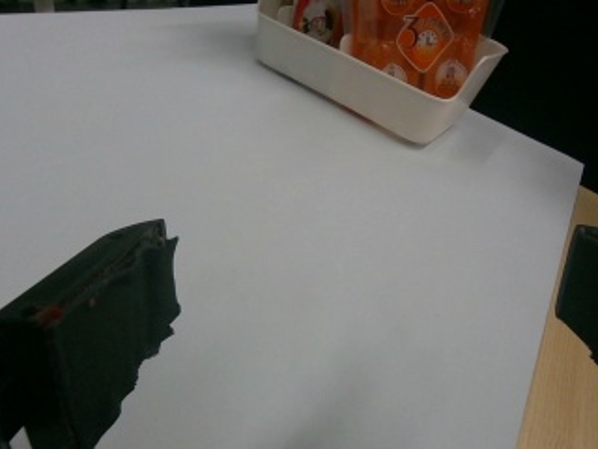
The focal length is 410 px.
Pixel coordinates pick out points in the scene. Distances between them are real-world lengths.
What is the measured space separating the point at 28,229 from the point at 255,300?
11.6cm

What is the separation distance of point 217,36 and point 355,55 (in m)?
0.181

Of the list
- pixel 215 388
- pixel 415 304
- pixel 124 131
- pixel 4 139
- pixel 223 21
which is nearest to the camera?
pixel 215 388

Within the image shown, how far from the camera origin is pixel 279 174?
0.963ft

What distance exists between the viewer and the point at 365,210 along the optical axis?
11.26 inches

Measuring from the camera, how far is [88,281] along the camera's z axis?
63 millimetres

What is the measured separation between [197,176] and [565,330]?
27.4cm

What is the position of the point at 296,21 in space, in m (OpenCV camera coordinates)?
(-0.002, -0.197, 0.394)

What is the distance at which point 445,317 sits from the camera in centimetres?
22.7

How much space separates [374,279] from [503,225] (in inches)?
5.84

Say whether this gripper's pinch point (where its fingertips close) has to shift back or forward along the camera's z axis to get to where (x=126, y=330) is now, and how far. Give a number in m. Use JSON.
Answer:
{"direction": "back", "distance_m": 0.044}

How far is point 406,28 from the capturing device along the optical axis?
34.9cm

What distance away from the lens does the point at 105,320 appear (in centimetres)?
6.4

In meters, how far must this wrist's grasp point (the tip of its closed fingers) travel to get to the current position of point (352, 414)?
0.095

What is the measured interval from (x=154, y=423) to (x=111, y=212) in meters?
0.120

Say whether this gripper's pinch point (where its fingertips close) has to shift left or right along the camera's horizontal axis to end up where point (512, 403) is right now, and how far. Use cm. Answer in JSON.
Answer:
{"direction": "right", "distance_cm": 8.9}

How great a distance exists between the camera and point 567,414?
21.9 centimetres

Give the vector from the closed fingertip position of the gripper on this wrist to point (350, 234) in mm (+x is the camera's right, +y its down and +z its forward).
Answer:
(16, -1, 150)

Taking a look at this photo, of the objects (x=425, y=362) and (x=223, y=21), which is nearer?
(x=425, y=362)

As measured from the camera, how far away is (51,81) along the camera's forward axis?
31.2cm

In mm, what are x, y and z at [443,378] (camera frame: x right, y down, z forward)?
(72, 77, 196)

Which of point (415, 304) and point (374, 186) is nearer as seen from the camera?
point (415, 304)

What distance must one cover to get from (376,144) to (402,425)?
0.252 meters

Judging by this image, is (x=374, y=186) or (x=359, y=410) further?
(x=374, y=186)

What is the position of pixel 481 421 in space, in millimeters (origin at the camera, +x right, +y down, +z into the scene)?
(85, 92, 183)

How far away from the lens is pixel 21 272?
18.8 cm

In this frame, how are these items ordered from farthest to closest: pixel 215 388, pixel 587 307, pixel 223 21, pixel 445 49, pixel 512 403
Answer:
pixel 223 21, pixel 445 49, pixel 512 403, pixel 215 388, pixel 587 307
